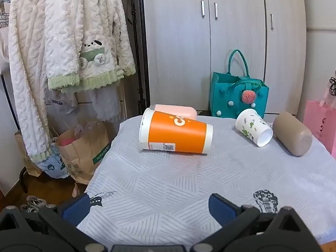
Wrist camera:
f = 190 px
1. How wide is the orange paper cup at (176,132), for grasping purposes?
About 0.068 m
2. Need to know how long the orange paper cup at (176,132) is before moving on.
About 0.137 m
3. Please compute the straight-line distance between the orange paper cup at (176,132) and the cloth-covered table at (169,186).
About 0.102 m
